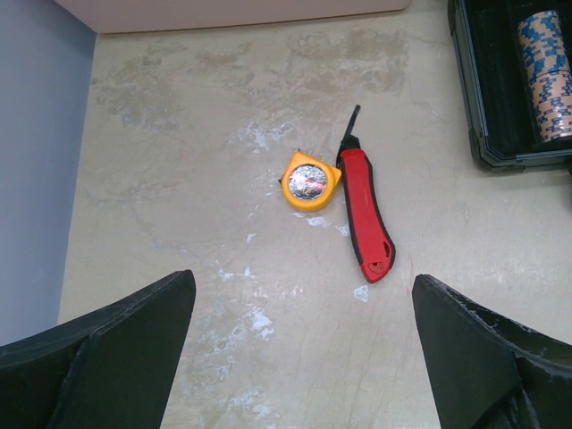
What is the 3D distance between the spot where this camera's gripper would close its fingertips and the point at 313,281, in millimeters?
263

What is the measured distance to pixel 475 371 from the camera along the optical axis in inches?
3.36

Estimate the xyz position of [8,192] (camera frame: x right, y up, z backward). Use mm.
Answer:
(-289, 23, -429)

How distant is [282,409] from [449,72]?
406 millimetres

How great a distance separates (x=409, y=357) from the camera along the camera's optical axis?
373 mm

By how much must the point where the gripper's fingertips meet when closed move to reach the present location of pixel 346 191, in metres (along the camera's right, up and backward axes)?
(0.057, 0.049, -0.254)

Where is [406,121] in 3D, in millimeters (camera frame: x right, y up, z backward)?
(135, 105, -421)

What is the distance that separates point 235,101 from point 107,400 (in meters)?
0.41

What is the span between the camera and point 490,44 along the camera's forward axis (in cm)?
40.7

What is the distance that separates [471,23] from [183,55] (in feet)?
1.10

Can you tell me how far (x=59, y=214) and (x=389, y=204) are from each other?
0.38m

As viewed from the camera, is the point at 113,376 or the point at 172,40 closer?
the point at 113,376

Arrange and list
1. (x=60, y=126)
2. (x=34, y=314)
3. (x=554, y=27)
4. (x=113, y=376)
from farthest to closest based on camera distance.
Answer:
(x=60, y=126) → (x=34, y=314) → (x=554, y=27) → (x=113, y=376)

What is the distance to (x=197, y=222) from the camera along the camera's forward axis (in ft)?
1.46

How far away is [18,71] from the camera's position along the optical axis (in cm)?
44.1

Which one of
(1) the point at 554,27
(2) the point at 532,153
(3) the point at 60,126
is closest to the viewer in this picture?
(2) the point at 532,153

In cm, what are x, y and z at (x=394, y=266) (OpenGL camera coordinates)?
(11.4, -5.4, -39.3)

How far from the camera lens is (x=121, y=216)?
0.46 metres

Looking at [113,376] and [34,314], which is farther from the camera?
[34,314]

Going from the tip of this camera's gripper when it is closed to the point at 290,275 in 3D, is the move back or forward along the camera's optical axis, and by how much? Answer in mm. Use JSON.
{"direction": "forward", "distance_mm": 263}

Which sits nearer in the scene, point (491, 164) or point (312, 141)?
point (491, 164)

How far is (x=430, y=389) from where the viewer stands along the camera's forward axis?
36.4 cm

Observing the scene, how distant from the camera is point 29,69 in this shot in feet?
1.49

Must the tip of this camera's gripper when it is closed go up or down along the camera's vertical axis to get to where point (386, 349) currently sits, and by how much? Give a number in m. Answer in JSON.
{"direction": "down", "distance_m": 0.110}

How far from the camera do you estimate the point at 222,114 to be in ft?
1.52

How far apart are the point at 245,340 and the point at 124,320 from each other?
1.069 feet

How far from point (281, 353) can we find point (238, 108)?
11.03 inches
